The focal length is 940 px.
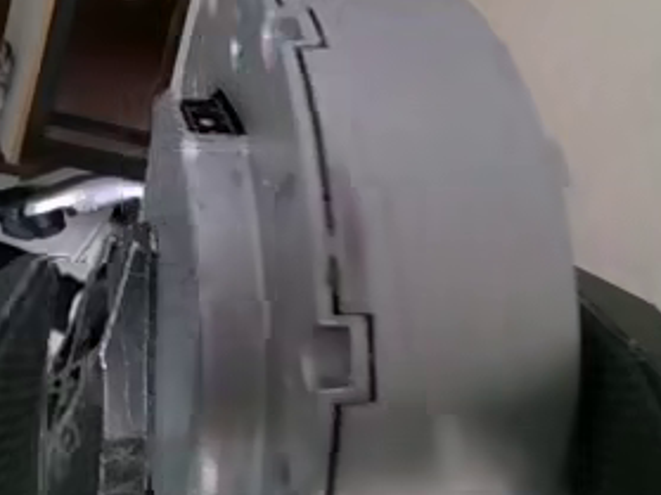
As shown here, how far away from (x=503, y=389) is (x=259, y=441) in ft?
0.075

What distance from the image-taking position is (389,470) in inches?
3.28

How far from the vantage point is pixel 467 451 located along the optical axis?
0.084m

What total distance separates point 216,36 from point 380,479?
2.06 inches

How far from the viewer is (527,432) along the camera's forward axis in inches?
3.33

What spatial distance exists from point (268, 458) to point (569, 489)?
2.7 cm

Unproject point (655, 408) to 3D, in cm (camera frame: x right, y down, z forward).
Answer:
(2.5, 1.2, 7.9)

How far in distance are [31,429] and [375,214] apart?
0.037 m

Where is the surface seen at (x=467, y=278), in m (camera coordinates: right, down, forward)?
(0.011, 0.002, 0.083)

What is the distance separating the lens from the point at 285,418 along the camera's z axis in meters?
0.086

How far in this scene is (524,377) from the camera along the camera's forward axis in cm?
8.4

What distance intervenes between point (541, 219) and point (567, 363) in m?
0.013

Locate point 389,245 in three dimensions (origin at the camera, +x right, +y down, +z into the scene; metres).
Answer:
(0.005, 0.000, 0.082)

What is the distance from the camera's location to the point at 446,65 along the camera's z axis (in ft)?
0.299

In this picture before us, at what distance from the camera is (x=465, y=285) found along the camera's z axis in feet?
0.273

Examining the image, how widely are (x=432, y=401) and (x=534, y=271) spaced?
14 millimetres

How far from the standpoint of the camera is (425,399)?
8.2 centimetres

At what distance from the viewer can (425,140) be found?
0.281ft
